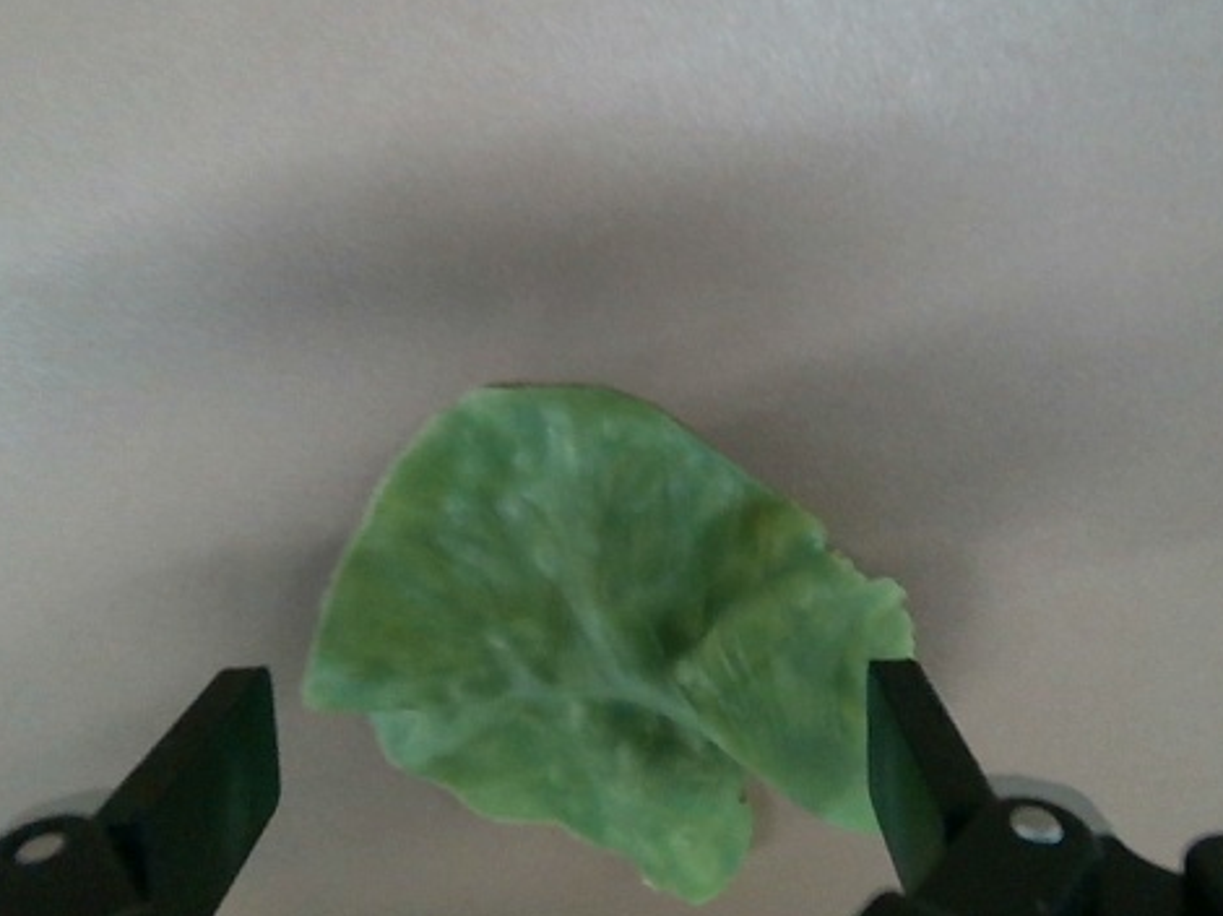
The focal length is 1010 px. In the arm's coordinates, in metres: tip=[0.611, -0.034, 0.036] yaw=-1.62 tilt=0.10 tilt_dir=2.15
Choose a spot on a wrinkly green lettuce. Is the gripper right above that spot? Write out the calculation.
Wrinkly green lettuce: pixel (591, 631)
Where the gripper would land: (599, 581)
Offset right in the picture ~ -0.001 m
Offset up in the picture ~ -0.011 m
Picture right, in the arm's axes = (cos(yaw), sin(yaw)) = (cos(-1.62), sin(-1.62)) = (-0.049, -0.999)
Picture up, in the arm's axes = (-sin(yaw), cos(yaw)) = (0.999, -0.049)
Move = offset right * picture right + offset up * picture up = -0.001 * (-0.049, -0.999) + (-0.011) * (0.999, -0.049) = (-0.011, 0.002) m
Target = tip + move = (0.611, -0.034) + (-0.011, 0.002) = (0.600, -0.032) m
Distance to move = sqrt((-0.011)**2 + 0.002**2) = 0.011 m
Lined up (within 0.02 m)? 0.011 < 0.02, so yes
